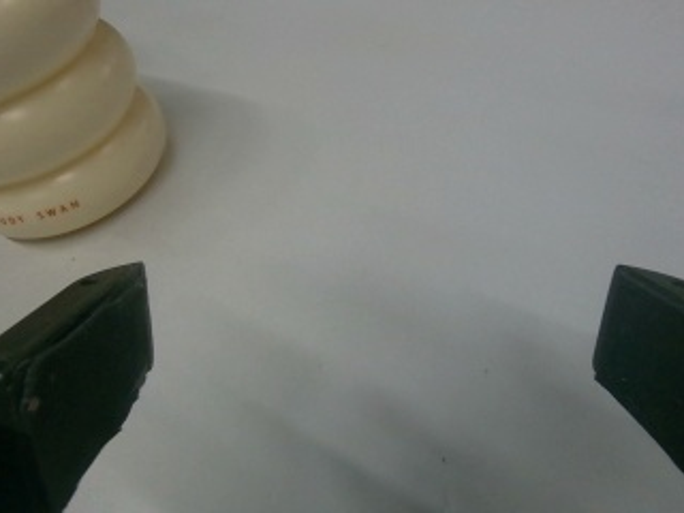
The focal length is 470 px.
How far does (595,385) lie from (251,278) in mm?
121

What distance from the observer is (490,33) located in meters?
0.264

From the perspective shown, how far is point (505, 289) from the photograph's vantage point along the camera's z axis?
0.163m

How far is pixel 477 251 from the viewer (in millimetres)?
174

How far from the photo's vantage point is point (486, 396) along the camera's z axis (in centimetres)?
14.1

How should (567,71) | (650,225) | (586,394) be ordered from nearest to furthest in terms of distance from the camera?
(586,394), (650,225), (567,71)

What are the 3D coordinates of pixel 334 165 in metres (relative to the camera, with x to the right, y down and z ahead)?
(-0.004, -0.042, 0.214)

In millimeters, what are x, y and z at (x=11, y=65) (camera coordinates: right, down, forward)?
(-111, -64, 151)

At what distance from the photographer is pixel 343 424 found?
142mm

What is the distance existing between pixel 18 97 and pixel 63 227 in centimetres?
5.8

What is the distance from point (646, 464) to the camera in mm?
125

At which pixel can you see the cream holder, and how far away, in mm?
[33, 118], 165 mm

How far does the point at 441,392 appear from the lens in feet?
0.472

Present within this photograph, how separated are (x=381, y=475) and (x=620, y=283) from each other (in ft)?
0.274

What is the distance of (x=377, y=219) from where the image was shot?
0.190 meters

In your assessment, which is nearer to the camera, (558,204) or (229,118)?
(558,204)

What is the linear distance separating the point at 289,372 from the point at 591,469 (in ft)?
0.297

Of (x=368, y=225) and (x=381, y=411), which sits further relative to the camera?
(x=368, y=225)
